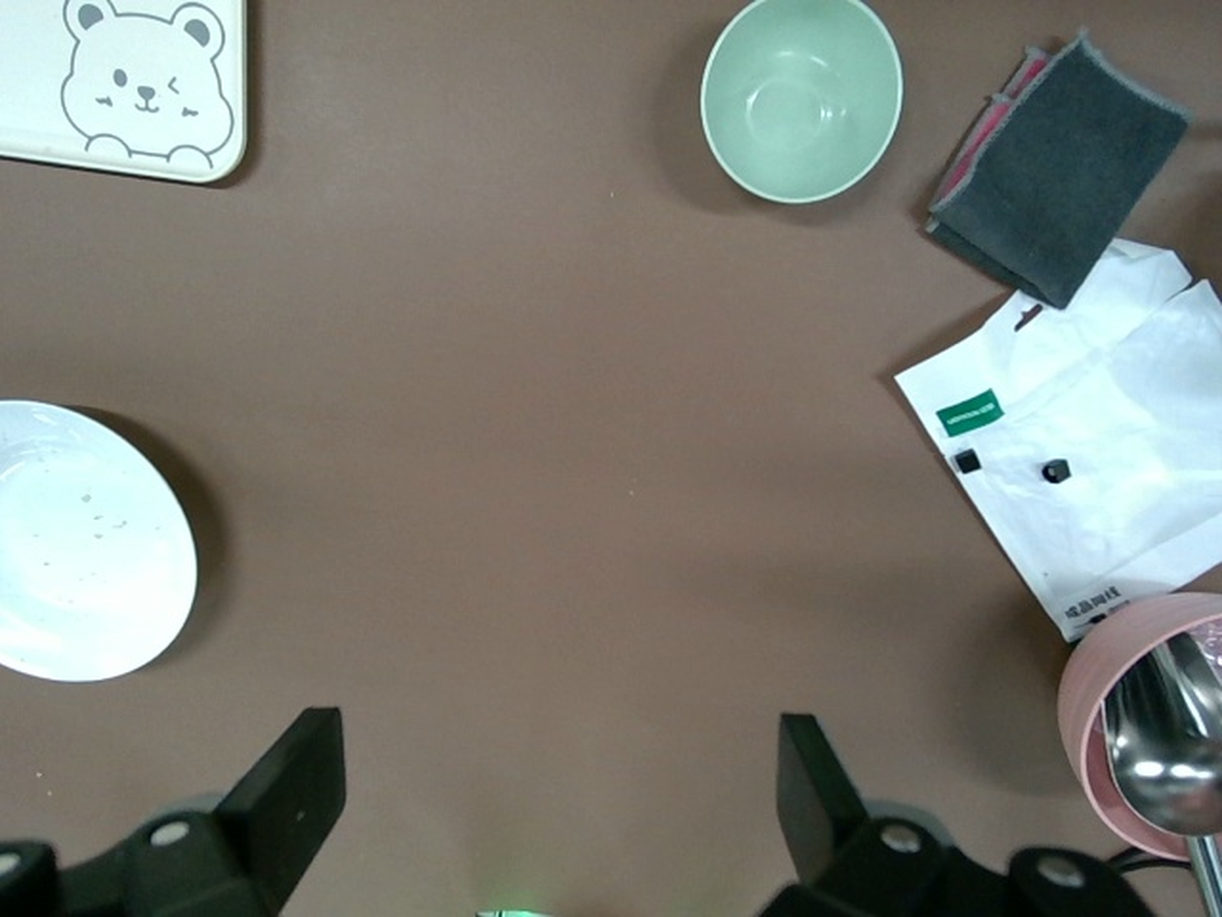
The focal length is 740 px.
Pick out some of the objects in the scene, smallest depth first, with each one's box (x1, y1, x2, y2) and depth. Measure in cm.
green bowl: [701, 0, 903, 204], 47.8 cm
dark gray cloth: [926, 34, 1190, 308], 48.1 cm
white bear tray: [0, 0, 246, 183], 49.3 cm
pink bowl: [1058, 592, 1222, 860], 51.1 cm
white plastic bag: [897, 241, 1222, 640], 53.3 cm
metal ladle: [1104, 634, 1222, 917], 53.5 cm
small black cube: [953, 449, 981, 474], 54.0 cm
white plate: [0, 401, 197, 682], 57.7 cm

